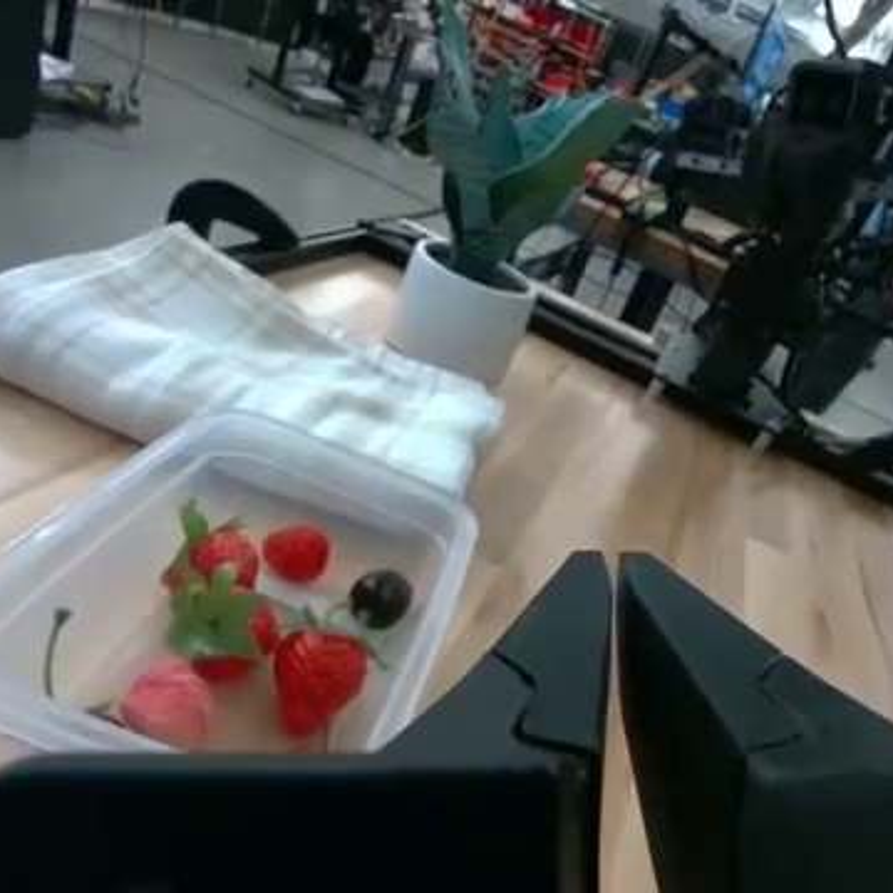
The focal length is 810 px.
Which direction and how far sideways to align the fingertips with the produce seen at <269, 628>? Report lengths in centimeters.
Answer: 10.8 centimeters left.
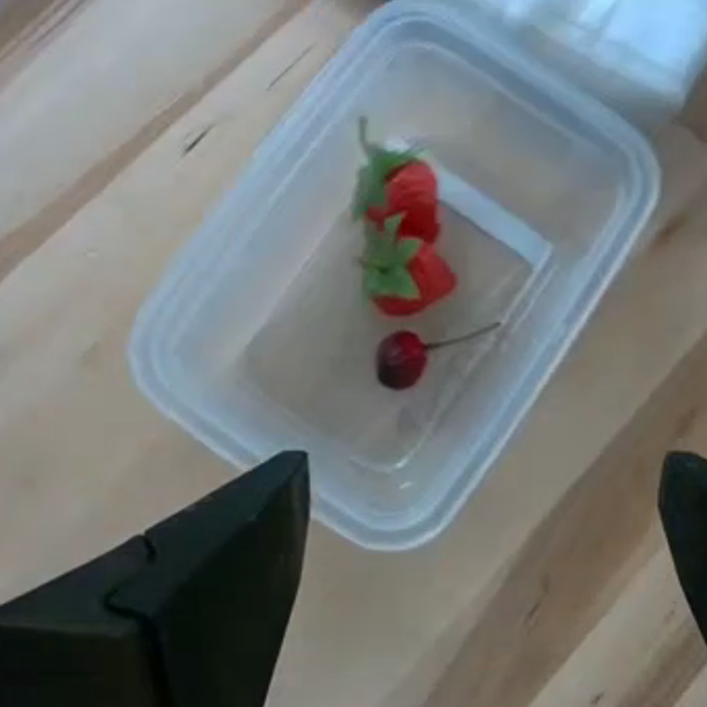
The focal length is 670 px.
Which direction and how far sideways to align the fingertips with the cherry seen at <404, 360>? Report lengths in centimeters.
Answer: 2.4 centimeters left.
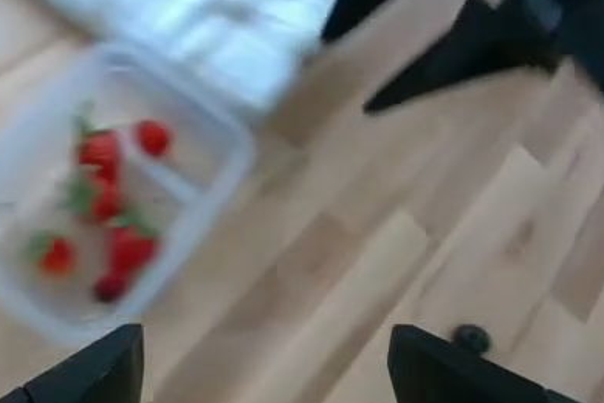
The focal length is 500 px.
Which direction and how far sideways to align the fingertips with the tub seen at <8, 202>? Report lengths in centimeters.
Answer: 15.3 centimeters left.
